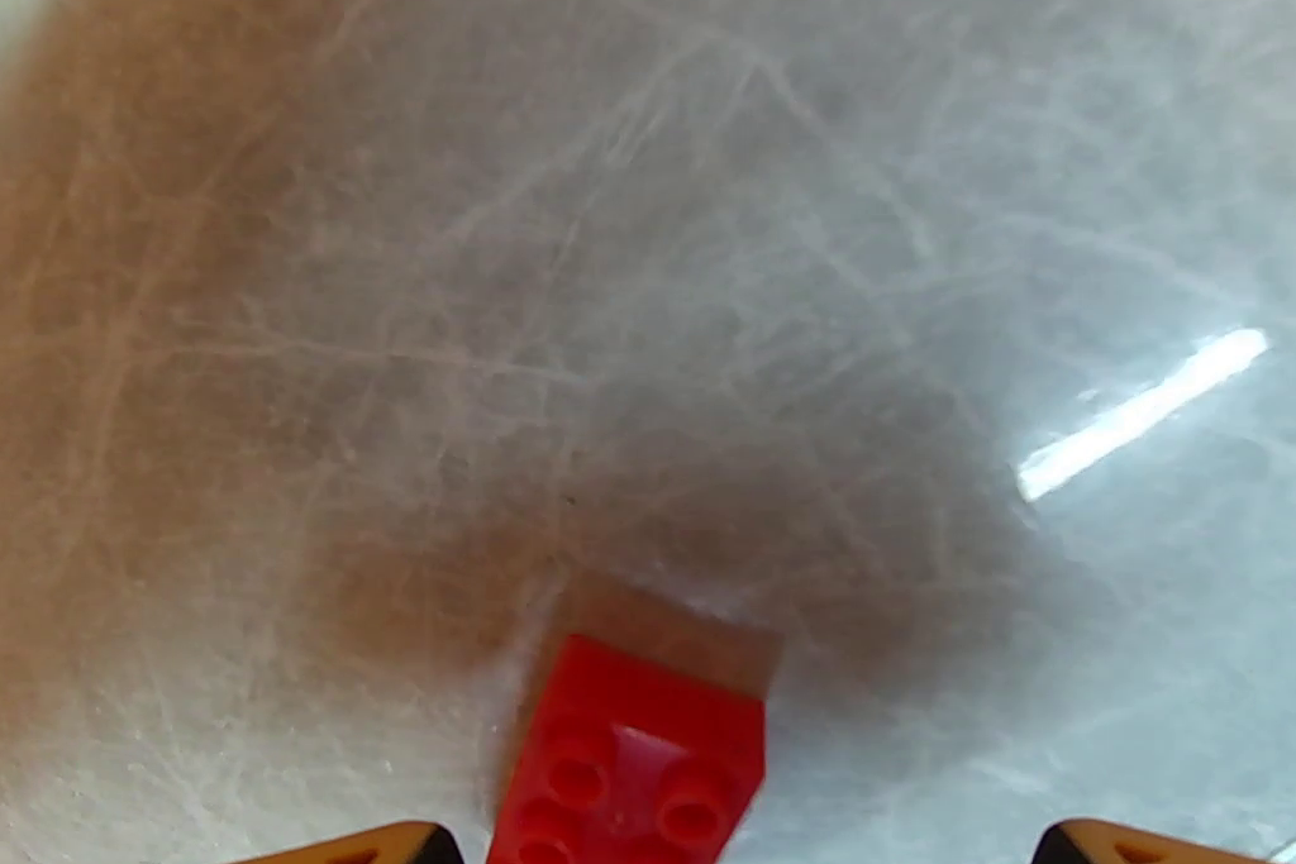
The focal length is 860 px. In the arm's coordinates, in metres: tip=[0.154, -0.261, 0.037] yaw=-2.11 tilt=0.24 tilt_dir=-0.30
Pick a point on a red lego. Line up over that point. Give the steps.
Red lego: at (635, 781)
Spot straight below the gripper: (685, 765)
Offset right in the picture ≈ -0.007 m
Offset up in the picture ≈ -0.003 m
Picture right, in the arm's axes = (cos(yaw), sin(yaw)) = (cos(-2.11), sin(-2.11)) = (-0.513, -0.858)
Picture up, in the arm's axes = (-sin(yaw), cos(yaw)) = (0.858, -0.513)
Move = offset right * picture right + offset up * picture up = -0.007 * (-0.513, -0.858) + (-0.003) * (0.858, -0.513) = (0.001, 0.008) m
Goal = tip + move = (0.154, -0.261) + (0.001, 0.008) = (0.155, -0.253) m
Distance to move = sqrt(0.001^2 + 0.008^2) = 0.008 m
Lined up to begin with (within 0.02 m)? 0.008 < 0.02, so yes
